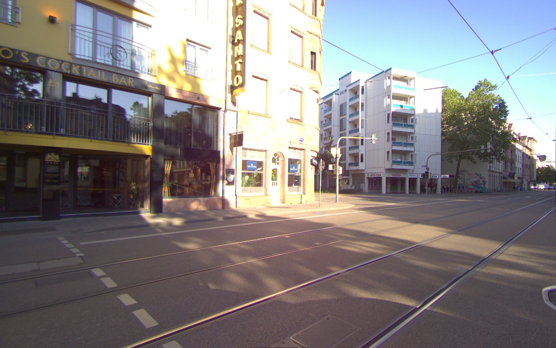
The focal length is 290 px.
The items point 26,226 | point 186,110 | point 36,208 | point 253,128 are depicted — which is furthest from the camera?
point 253,128

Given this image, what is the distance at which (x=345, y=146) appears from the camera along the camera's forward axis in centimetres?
5116

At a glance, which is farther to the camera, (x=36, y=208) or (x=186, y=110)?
(x=186, y=110)

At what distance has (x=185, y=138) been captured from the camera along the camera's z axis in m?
13.6

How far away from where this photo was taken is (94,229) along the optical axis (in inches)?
336

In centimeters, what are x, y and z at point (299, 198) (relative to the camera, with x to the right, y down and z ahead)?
(129, 138, 1860)

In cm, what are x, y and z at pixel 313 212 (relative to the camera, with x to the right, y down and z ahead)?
(158, 163, 1333)

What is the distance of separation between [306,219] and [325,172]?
49.9 m

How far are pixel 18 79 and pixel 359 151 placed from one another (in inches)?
1749

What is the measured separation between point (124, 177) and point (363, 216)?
1212 centimetres

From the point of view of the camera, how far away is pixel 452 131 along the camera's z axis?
60017 mm

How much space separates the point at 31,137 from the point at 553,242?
49.7ft

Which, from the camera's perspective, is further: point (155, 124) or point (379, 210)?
point (379, 210)

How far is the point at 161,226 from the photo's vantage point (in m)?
9.30

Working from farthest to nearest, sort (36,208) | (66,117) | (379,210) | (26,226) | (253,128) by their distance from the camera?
1. (253,128)
2. (379,210)
3. (36,208)
4. (66,117)
5. (26,226)

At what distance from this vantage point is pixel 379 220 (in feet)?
35.6

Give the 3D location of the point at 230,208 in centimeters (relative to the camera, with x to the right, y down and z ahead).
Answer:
(-236, 148, 1361)

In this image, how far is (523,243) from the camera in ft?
23.6

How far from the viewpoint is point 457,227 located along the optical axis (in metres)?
9.47

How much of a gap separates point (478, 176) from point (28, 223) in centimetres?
6701

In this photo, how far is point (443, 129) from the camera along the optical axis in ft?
174

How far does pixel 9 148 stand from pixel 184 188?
26.2 ft

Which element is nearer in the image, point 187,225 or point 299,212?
point 187,225
